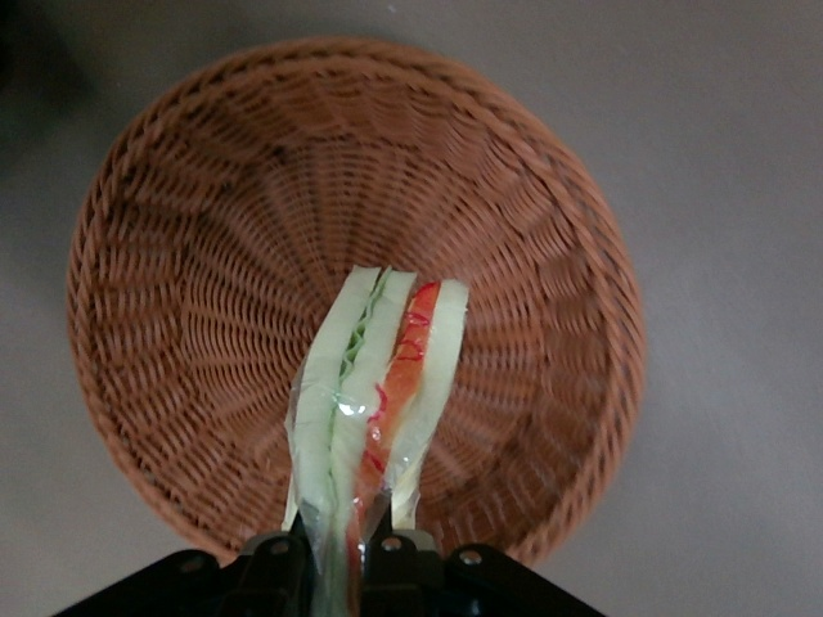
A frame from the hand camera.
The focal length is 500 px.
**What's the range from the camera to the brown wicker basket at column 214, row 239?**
approx. 27 cm

